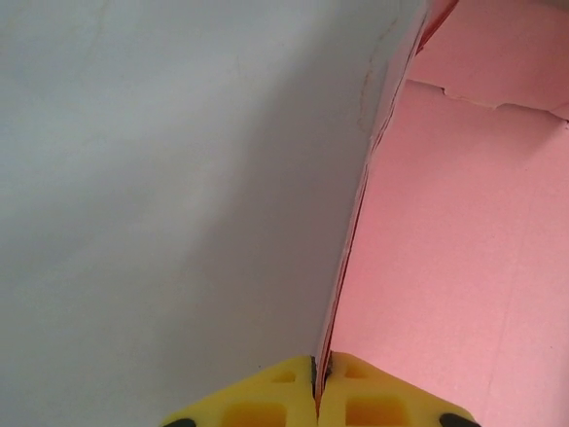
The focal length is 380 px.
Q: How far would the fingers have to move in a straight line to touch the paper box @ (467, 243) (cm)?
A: Something like 6.2 centimetres.
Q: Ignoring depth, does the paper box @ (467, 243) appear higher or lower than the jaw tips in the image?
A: The paper box @ (467, 243) is higher in the image.
